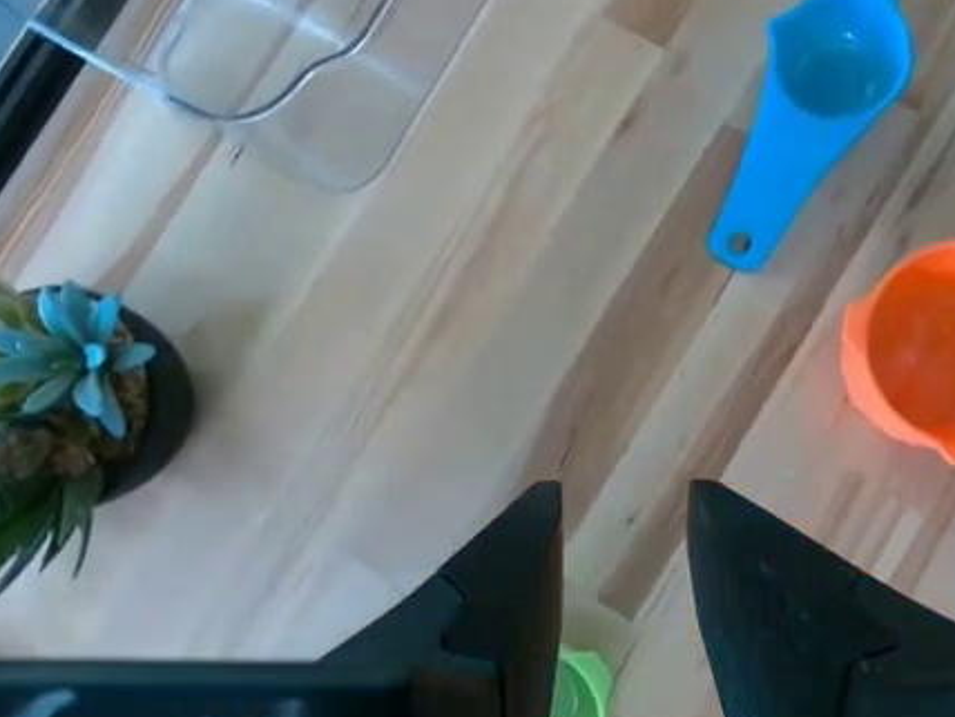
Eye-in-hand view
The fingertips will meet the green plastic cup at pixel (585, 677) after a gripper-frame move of 3 mm left, 161 mm down and 147 mm forward.
